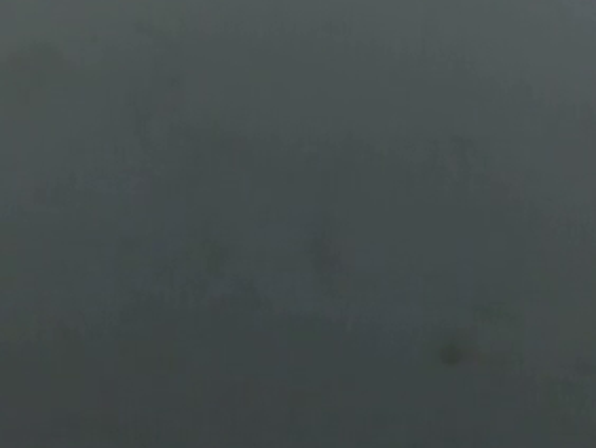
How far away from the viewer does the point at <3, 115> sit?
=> 352 millimeters
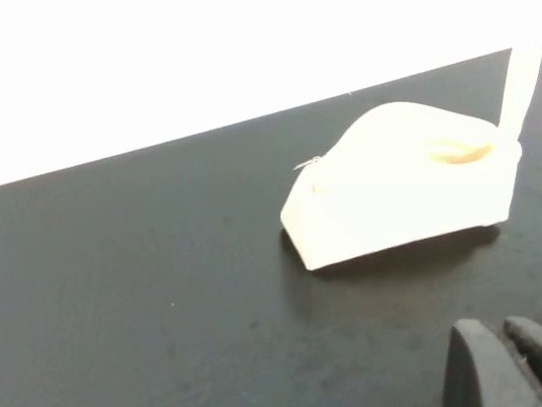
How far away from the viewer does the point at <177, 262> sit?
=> 518 millimeters
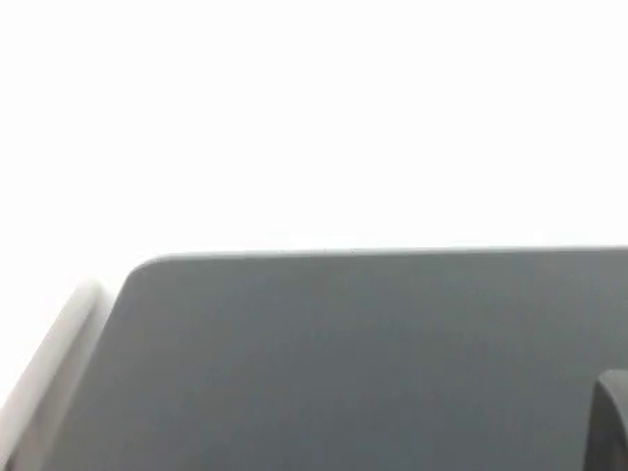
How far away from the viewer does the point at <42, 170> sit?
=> 549 millimeters
